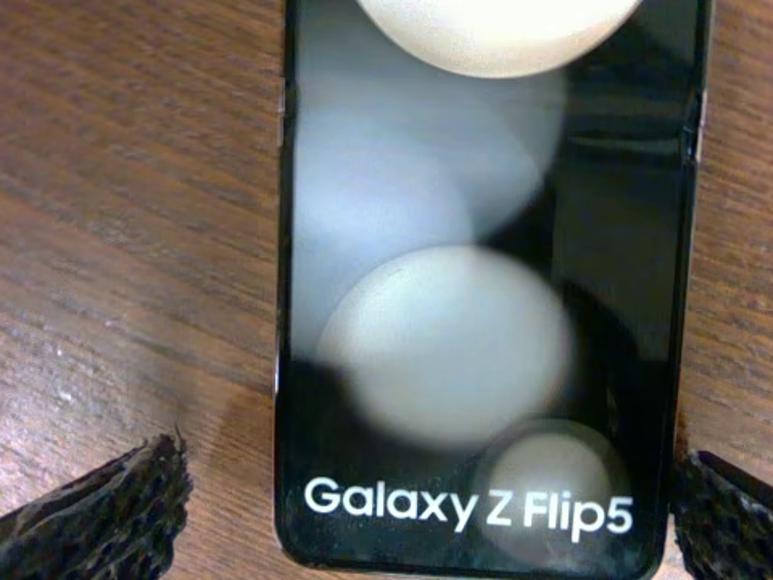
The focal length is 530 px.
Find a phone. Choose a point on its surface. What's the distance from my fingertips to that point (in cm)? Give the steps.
Where the fingertips would meet: at (434, 476), depth ≈ 9.5 cm
Phone: at (490, 168), depth ≈ 8.7 cm
Ahead = object depth - fingertip depth = 8.7 - 9.5 = -0.8 cm
Right of the fingertips ≈ 0.9 cm
Down from the fingertips ≈ -5.4 cm
Total distance = sqrt(ahead^2 + right^2 + down^2) = sqrt((-0.8)^2 + 0.9^2 + (-5.4)^2) = 5.5 cm
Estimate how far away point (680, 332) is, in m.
0.089
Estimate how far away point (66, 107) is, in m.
0.101
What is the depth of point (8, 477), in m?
0.107
